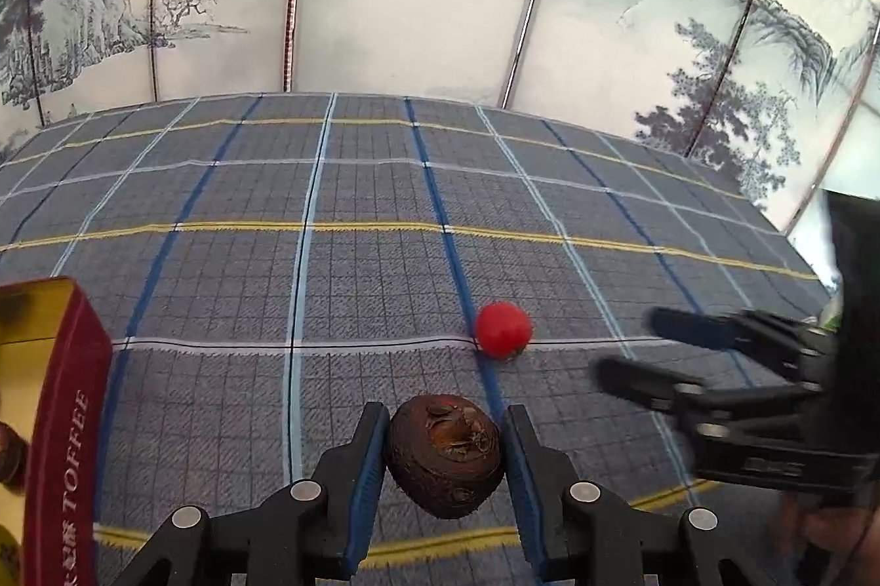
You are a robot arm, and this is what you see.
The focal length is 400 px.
(1) If the dark brown fruit at (442, 444) were slid to the red fruit at (501, 328), which way would it move in the image, down or up?
Solution: up
(2) Destination is the red fruit at (501, 328). Moving the dark brown fruit at (442, 444) there: closer to the camera or farther from the camera?
Solution: farther
(3) Is the red fruit at (501, 328) wider than 10 mm across? True or false?
Solution: true
